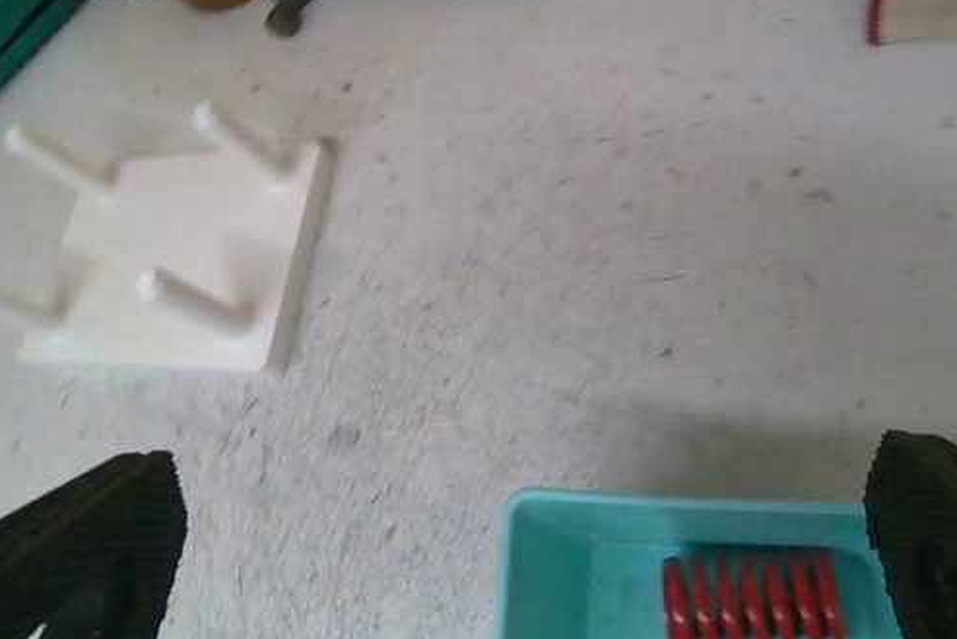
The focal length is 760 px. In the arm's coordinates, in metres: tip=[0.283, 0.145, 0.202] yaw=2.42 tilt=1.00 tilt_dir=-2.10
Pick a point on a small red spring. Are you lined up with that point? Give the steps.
Small red spring: at (769, 603)
Where the gripper would land, going straight down: (674, 570)
Gap right in the picture ≈ 0.027 m
Gap up in the picture ≈ -0.010 m
Picture right, in the arm's axes = (cos(yaw), sin(yaw)) = (cos(2.42), sin(2.42)) = (-0.751, 0.661)
Picture up, in the arm's axes = (-sin(yaw), cos(yaw)) = (-0.661, -0.751)
Move = gap right · picture right + gap up · picture up = 0.027 · (-0.751, 0.661) + (-0.010) · (-0.661, -0.751) = (-0.014, 0.025) m
Target = tip + move = (0.283, 0.145) + (-0.014, 0.025) = (0.269, 0.170) m
Length of the move = √((-0.014)² + 0.025²) = 0.029 m
Lined up (within 0.02 m)? 0.029 ≥ 0.02, so no
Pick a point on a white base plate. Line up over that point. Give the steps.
White base plate: at (204, 218)
Where the gripper would land, going straight down: (674, 570)
Gap right in the picture ≈ -0.230 m
Gap up in the picture ≈ 0.176 m
Picture right, in the arm's axes = (cos(yaw), sin(yaw)) = (cos(2.42), sin(2.42)) = (-0.751, 0.661)
Picture up, in the arm's axes = (-sin(yaw), cos(yaw)) = (-0.661, -0.751)
Move = gap right · picture right + gap up · picture up = -0.230 · (-0.751, 0.661) + 0.176 · (-0.661, -0.751) = (0.056, -0.284) m
Target = tip + move = (0.283, 0.145) + (0.056, -0.284) = (0.339, -0.139) m
Length of the move = √(0.056² + (-0.284)²) = 0.289 m
Lined up already (within 0.02 m)? 0.289 ≥ 0.02, so no
